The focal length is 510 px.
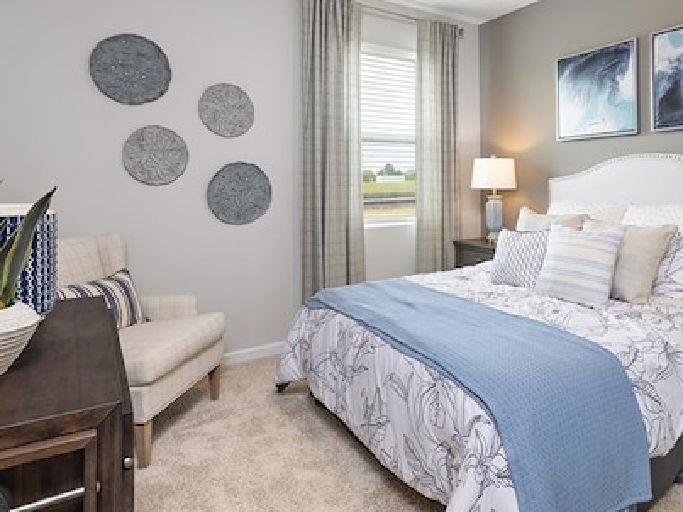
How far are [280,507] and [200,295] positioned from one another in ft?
6.06

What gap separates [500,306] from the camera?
2.28m

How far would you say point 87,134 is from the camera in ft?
10.4

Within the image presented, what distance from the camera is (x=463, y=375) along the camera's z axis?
156 centimetres

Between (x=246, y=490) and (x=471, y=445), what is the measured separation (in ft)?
3.63

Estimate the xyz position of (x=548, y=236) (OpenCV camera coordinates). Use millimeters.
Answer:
(1132, -106, 2632)

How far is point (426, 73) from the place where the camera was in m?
4.11

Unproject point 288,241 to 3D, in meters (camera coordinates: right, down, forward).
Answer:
(-0.36, -0.11, 3.79)

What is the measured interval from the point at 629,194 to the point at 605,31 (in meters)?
1.21

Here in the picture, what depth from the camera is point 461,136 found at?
14.6 feet

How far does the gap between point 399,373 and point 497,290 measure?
972mm

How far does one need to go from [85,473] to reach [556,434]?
1134mm

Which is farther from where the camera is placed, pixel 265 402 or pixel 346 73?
pixel 346 73

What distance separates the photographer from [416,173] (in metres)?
4.24

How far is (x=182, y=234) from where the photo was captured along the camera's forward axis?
348 centimetres

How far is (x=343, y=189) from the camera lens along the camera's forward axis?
3783 millimetres

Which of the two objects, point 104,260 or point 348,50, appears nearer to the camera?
point 104,260

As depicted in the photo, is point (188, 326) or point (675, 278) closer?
point (675, 278)

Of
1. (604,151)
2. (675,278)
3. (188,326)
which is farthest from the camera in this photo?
(604,151)

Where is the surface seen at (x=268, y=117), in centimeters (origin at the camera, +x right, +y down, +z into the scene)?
(-49, -97, 363)

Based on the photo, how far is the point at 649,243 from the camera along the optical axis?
2258mm

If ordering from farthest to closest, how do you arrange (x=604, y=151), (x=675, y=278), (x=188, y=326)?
(x=604, y=151)
(x=188, y=326)
(x=675, y=278)

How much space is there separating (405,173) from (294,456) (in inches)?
102
